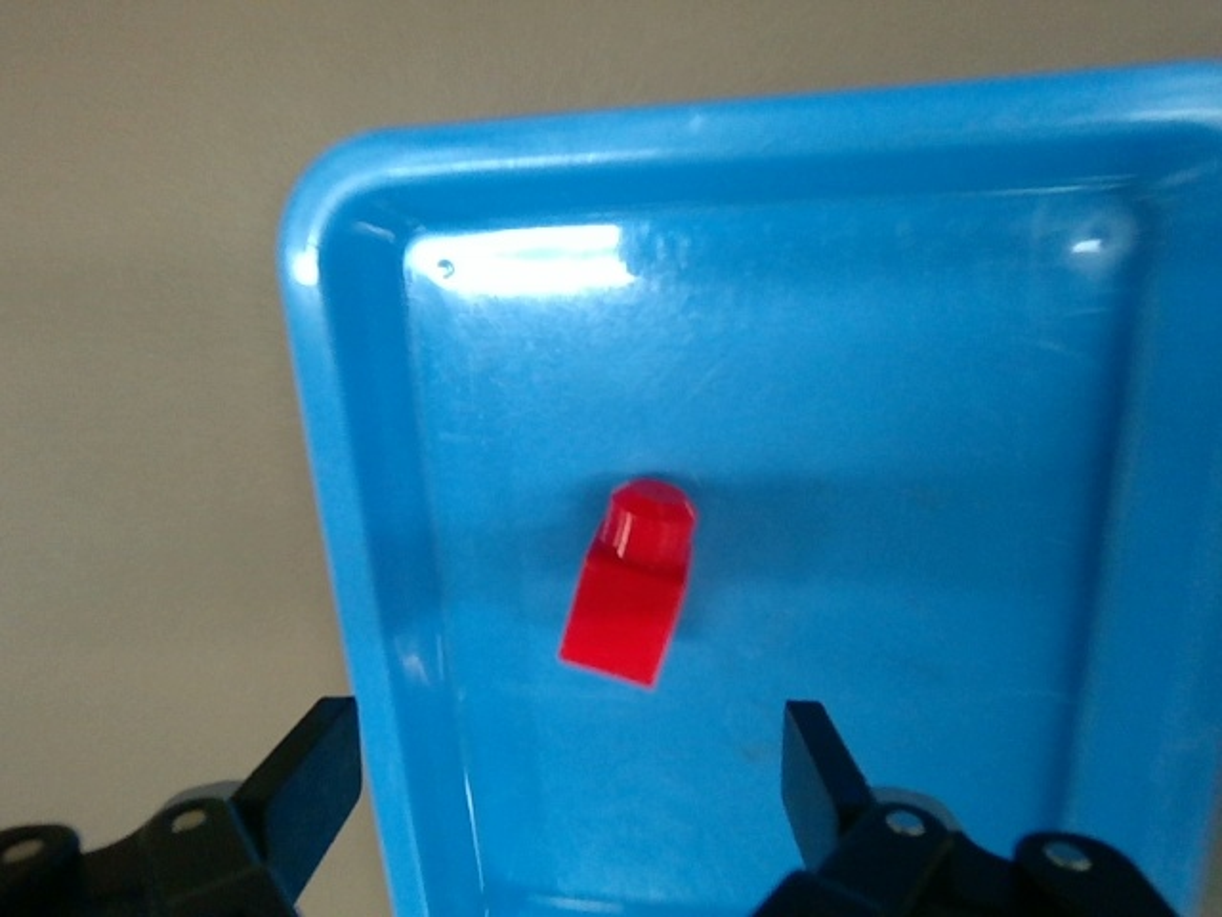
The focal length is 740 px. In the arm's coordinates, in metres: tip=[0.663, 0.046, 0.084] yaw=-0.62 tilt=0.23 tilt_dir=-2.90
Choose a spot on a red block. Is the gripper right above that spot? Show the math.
Red block: at (631, 583)
Going straight down, the gripper lands at: (609, 630)
Offset right in the picture ~ 0.007 m
Offset up in the picture ~ 0.015 m
Picture right, in the arm's axes = (cos(yaw), sin(yaw)) = (cos(-0.62), sin(-0.62)) = (0.814, -0.581)
Picture up, in the arm's axes = (-sin(yaw), cos(yaw)) = (0.581, 0.814)
Move = offset right * picture right + offset up * picture up = 0.007 * (0.814, -0.581) + 0.015 * (0.581, 0.814) = (0.014, 0.008) m
Target = tip + move = (0.663, 0.046) + (0.014, 0.008) = (0.677, 0.054) m
Distance to move = sqrt(0.014**2 + 0.008**2) = 0.016 m
Lined up (within 0.02 m)? 0.016 < 0.02, so yes
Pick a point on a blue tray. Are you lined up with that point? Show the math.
Blue tray: at (354, 480)
Going straight down, the gripper lands at: (609, 630)
Offset right in the picture ~ -0.077 m
Offset up in the picture ~ 0.043 m
Picture right, in the arm's axes = (cos(yaw), sin(yaw)) = (cos(-0.62), sin(-0.62)) = (0.814, -0.581)
Picture up, in the arm's axes = (-sin(yaw), cos(yaw)) = (0.581, 0.814)
Move = offset right * picture right + offset up * picture up = -0.077 * (0.814, -0.581) + 0.043 * (0.581, 0.814) = (-0.038, 0.080) m
Target = tip + move = (0.663, 0.046) + (-0.038, 0.080) = (0.625, 0.126) m
Distance to move = sqrt((-0.038)**2 + 0.080**2) = 0.089 m
Lined up (within 0.02 m)? 0.089 >= 0.02, so no
